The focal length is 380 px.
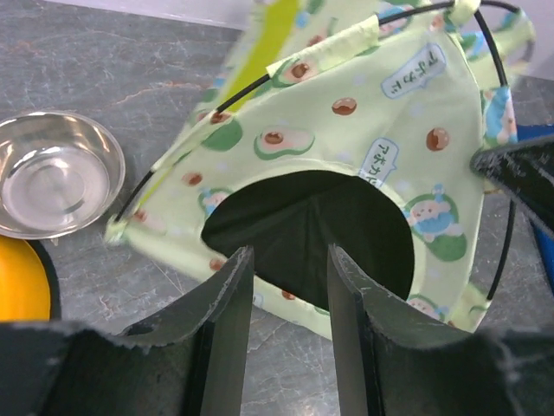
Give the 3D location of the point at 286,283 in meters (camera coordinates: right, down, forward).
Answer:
(0.010, 0.077, 0.381)

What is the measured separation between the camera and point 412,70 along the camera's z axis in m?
0.247

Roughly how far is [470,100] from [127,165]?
0.351 m

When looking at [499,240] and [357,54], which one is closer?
[357,54]

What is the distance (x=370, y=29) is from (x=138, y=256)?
303 millimetres

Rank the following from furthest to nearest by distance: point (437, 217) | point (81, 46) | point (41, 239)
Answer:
point (81, 46) → point (41, 239) → point (437, 217)

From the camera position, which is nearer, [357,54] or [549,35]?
[357,54]

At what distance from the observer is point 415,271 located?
30.1 centimetres

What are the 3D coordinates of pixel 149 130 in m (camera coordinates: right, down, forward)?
(-0.152, -0.092, 0.453)

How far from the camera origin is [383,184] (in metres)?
0.288

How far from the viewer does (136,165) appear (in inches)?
16.97

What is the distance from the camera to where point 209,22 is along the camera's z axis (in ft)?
1.791

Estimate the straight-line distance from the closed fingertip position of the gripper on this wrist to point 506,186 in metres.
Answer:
0.161

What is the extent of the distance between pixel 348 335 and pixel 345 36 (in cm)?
20.2

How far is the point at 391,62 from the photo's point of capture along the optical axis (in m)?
0.245

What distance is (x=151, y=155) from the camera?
0.441 meters

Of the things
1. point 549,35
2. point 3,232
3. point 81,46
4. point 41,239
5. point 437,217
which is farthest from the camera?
point 549,35

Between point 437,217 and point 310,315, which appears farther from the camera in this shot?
point 310,315

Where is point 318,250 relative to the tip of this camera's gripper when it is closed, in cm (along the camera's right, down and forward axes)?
(3.8, 2.5, 23.7)

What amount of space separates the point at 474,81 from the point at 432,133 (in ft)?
0.138

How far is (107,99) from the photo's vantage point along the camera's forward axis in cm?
45.8

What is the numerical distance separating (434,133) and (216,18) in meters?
0.411

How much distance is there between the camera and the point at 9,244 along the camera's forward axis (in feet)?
1.115

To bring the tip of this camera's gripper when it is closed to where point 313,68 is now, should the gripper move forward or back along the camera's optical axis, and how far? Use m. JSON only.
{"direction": "forward", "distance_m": 0.095}

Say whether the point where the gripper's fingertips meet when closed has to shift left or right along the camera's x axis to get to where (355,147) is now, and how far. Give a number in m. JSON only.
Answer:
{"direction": "right", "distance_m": 0.054}

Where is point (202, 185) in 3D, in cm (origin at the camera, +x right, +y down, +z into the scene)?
(-6.0, -1.8, 30.5)

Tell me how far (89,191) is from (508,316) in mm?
520
